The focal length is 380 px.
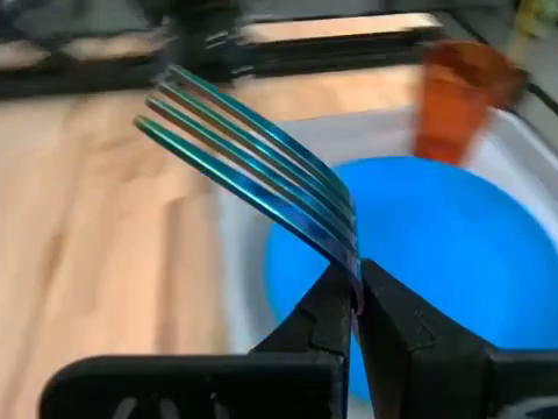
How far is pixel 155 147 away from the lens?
1.471 feet

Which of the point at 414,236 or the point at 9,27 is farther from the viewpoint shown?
the point at 9,27

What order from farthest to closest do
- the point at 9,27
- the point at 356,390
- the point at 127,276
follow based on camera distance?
the point at 9,27, the point at 127,276, the point at 356,390

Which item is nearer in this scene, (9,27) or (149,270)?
(149,270)

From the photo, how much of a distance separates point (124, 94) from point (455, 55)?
41.4cm

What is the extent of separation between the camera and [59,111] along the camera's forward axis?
1.663ft

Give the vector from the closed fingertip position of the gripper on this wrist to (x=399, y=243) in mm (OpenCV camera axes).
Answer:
(87, 12, 224)

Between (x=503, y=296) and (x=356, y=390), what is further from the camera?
(x=503, y=296)

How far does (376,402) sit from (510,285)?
0.914 ft

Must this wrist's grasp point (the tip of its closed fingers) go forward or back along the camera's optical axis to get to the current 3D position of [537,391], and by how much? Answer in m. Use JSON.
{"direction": "back", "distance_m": 0.075}

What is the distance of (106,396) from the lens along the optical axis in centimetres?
3.7

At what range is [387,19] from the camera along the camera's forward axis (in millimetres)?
637

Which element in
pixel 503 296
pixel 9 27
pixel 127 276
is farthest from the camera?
pixel 9 27

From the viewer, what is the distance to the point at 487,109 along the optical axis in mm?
320

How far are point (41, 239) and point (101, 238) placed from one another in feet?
0.18

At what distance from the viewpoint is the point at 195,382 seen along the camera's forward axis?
0.04 metres

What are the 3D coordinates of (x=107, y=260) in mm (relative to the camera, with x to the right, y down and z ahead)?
(-149, 45, 347)

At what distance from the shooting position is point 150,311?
1.020 ft

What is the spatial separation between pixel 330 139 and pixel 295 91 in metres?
0.12

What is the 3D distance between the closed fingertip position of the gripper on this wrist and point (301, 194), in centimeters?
2.9

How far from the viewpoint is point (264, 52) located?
55.6cm

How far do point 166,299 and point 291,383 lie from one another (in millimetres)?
302

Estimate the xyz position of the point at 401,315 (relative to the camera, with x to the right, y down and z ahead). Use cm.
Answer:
(2.3, 2.0, 6.8)

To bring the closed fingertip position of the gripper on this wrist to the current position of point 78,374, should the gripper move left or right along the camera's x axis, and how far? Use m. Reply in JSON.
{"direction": "left", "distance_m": 0.040}

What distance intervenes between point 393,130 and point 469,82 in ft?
0.36

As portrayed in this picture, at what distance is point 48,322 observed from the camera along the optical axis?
1.021 feet

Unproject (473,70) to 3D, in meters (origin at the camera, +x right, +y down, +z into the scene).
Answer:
(0.186, -0.133, 0.341)
